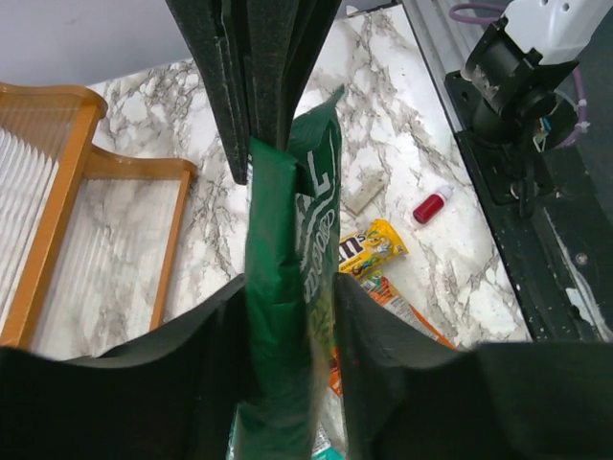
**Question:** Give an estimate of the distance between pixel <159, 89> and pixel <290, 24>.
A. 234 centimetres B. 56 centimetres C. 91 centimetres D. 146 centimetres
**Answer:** B

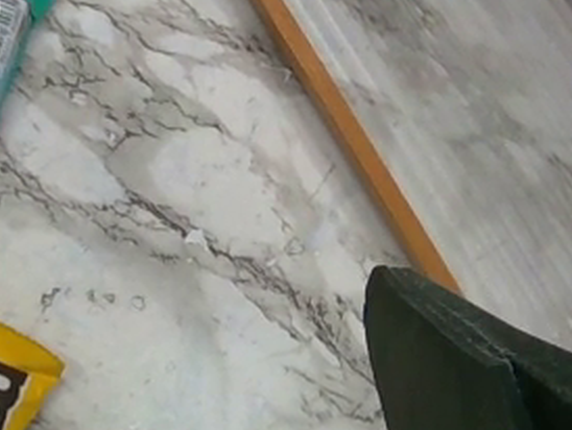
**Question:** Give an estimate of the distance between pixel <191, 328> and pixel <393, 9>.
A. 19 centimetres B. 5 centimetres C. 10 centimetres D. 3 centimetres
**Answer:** A

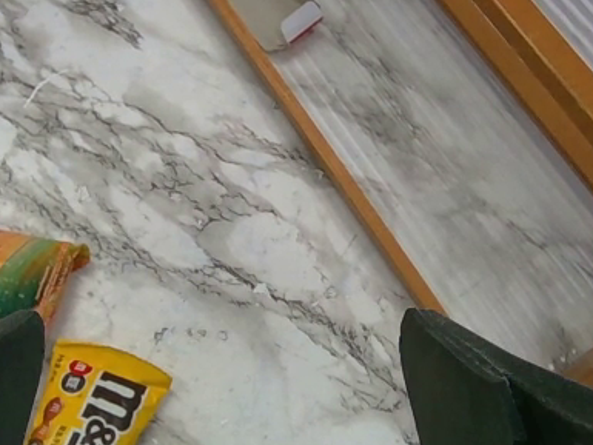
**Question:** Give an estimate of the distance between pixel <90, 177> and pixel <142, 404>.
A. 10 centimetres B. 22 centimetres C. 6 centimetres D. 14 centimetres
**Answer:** D

